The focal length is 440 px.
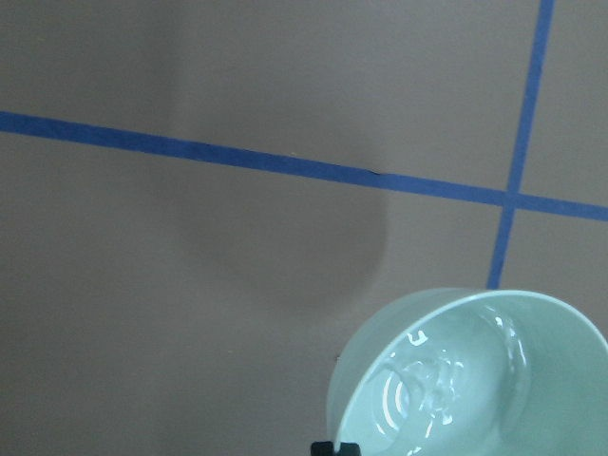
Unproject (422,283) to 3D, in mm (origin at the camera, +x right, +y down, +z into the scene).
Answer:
(77, 35, 289)

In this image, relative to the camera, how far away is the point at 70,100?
0.225m

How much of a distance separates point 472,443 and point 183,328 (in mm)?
168

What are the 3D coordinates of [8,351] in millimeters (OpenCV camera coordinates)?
(-164, 67, 243)

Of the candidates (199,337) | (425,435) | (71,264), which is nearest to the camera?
(425,435)

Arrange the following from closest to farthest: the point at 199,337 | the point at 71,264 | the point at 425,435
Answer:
the point at 425,435, the point at 71,264, the point at 199,337

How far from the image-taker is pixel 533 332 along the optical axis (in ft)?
0.699

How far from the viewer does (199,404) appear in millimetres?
273

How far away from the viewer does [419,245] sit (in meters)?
0.282

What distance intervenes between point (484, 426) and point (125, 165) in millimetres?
230

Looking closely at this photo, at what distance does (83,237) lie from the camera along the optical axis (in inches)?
9.43

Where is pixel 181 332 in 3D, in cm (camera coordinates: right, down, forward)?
(-7.2, 6.0, 26.1)

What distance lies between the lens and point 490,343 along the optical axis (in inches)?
8.66

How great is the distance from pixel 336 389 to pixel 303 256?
10.0 centimetres

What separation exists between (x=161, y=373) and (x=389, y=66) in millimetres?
225

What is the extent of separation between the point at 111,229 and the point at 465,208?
214 mm

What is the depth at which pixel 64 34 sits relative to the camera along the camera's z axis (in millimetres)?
218

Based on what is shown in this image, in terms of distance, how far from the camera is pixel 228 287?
26.1 cm

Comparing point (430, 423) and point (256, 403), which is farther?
point (256, 403)

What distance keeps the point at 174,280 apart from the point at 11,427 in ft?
0.414

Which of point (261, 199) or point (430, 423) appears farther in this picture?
point (261, 199)

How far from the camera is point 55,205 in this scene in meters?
0.234

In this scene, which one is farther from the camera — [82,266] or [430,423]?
[82,266]
